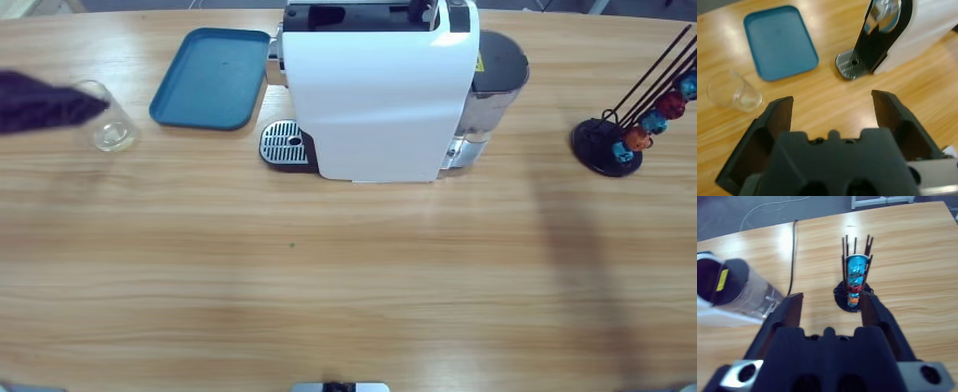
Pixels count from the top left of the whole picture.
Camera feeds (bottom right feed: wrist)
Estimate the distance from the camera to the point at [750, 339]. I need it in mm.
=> about 364 mm
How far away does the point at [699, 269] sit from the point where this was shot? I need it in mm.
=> about 225 mm
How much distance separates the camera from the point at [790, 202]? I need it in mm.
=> about 1739 mm
